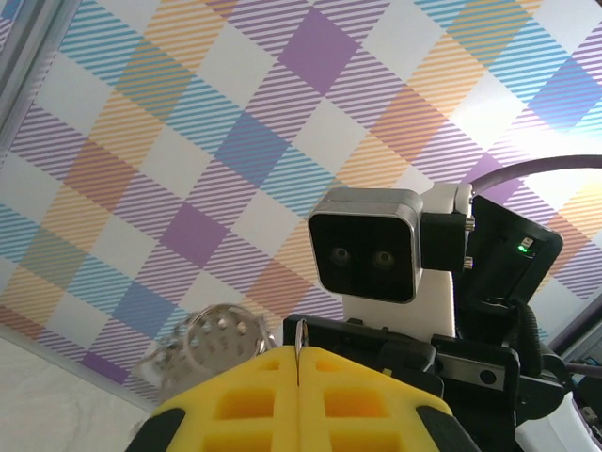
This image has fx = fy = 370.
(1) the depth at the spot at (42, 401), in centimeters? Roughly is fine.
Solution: ~55 cm
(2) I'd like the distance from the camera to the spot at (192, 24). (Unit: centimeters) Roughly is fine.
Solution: ~53 cm
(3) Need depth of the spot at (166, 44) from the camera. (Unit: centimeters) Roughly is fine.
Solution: ~53 cm
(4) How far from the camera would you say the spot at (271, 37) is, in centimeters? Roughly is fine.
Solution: ~53 cm
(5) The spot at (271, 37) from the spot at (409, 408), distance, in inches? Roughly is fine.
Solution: ~22 in
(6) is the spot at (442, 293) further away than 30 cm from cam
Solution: no
